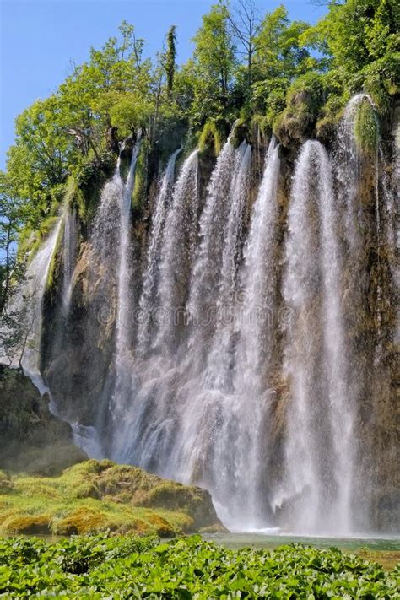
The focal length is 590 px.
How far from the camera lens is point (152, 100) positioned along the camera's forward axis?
36.6m

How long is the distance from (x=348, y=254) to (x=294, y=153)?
223 inches

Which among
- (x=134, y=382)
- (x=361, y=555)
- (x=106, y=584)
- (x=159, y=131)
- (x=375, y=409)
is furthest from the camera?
(x=159, y=131)

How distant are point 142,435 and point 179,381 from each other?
9.07 ft

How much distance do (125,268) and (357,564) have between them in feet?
82.1

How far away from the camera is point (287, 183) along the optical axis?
24.5m

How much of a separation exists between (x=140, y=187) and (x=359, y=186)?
13238mm

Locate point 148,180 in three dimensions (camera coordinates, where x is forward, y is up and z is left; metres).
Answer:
(31.20, 6.37, 2.71)

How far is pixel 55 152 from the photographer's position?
47125mm

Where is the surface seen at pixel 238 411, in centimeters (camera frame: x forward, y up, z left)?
(2212, -420, -145)

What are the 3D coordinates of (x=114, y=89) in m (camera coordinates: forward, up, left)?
(38.91, 13.98, 5.68)

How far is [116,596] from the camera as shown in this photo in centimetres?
502

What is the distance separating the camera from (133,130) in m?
34.3

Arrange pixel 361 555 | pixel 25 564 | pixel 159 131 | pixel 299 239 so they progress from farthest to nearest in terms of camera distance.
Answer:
pixel 159 131 > pixel 299 239 > pixel 361 555 > pixel 25 564

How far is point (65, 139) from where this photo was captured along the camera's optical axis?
45469 mm

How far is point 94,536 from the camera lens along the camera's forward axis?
360 inches

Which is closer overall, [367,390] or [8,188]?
[367,390]

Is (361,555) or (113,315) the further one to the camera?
(113,315)

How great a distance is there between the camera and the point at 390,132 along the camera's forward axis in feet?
72.3

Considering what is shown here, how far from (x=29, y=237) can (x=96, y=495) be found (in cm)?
2969

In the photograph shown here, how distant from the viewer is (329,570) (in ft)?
21.0

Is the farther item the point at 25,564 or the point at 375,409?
the point at 375,409

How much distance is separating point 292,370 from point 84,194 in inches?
722
